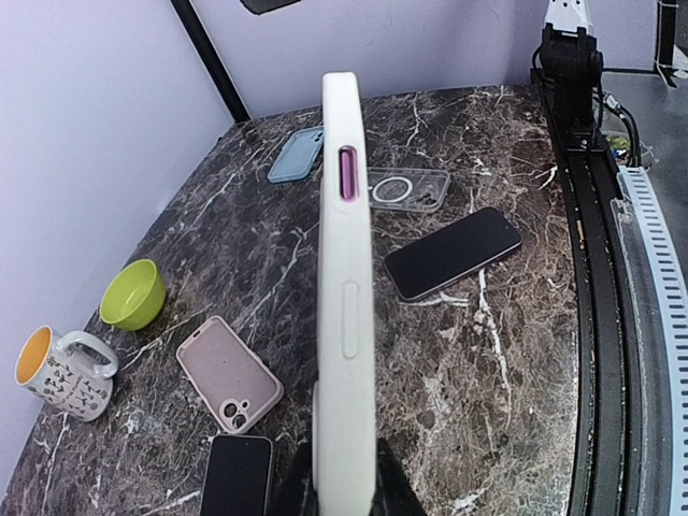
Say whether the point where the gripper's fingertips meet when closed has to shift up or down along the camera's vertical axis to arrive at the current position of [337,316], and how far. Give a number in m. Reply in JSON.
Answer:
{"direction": "up", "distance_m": 0.042}

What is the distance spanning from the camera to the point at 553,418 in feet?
0.798

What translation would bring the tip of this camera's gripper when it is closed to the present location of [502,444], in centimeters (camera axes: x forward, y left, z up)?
(15.4, -13.0, -9.2)

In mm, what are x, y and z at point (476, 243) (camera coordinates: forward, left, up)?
(375, -151, 17)

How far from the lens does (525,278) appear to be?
1.100 feet

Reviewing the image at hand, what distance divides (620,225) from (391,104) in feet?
1.547

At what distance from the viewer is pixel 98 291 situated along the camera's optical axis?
600 millimetres

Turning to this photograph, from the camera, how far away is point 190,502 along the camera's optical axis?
290 mm

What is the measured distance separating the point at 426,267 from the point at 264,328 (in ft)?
0.624

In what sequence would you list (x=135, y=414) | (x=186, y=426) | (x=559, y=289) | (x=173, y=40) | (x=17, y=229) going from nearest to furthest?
(x=559, y=289), (x=186, y=426), (x=135, y=414), (x=17, y=229), (x=173, y=40)

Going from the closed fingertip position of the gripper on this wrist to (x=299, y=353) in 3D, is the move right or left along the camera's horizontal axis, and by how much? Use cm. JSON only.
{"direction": "left", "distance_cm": 3.9}

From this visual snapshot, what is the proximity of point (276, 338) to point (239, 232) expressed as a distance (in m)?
0.212

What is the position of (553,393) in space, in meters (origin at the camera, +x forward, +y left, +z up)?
(0.255, -0.180, -0.111)

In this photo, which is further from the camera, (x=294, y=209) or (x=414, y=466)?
(x=294, y=209)

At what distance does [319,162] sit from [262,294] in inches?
10.32

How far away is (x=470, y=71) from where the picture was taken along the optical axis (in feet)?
2.167

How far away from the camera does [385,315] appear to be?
367mm

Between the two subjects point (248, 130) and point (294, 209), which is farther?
point (248, 130)

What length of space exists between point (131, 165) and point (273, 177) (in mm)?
321

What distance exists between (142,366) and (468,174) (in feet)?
1.649

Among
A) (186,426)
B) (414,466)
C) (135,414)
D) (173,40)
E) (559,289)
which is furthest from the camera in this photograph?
(173,40)

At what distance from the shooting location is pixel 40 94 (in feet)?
1.496

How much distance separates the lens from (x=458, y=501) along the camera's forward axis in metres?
0.230

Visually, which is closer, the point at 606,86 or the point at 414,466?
the point at 414,466

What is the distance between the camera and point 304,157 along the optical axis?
2.015 feet

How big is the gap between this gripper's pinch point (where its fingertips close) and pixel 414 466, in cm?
21.1

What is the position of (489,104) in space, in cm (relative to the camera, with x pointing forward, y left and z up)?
(55.8, -26.5, 26.6)
